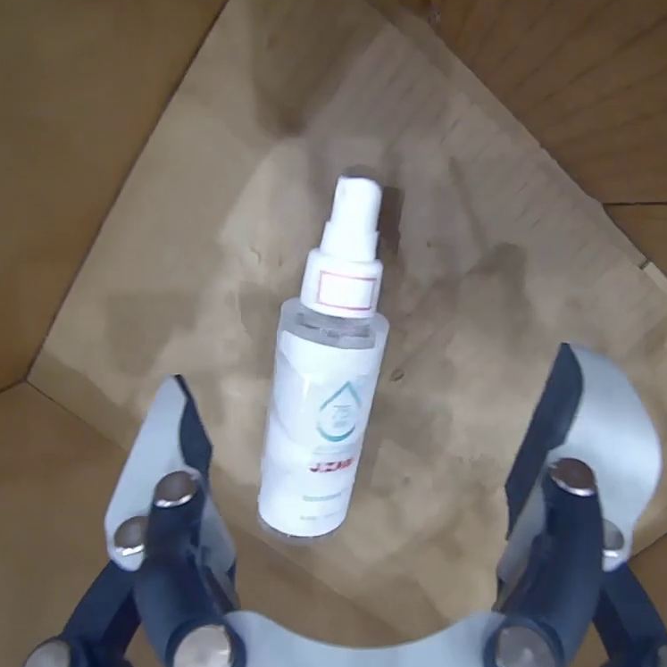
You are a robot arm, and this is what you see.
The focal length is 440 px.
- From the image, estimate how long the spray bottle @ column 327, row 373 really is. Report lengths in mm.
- roughly 123 mm
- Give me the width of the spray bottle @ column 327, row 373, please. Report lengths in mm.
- roughly 34 mm
